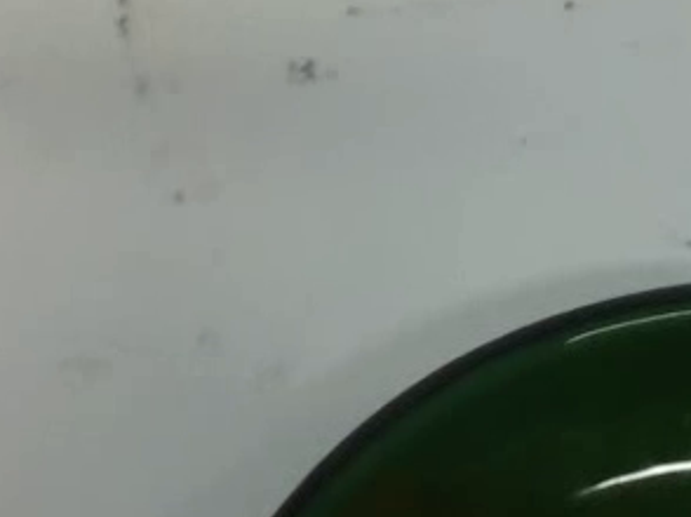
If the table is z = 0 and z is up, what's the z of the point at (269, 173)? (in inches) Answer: 0.0 inches
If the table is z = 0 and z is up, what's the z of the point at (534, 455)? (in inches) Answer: 0.6 inches
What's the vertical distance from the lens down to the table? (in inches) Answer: 11.1 inches
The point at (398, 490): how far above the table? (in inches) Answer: 0.9 inches
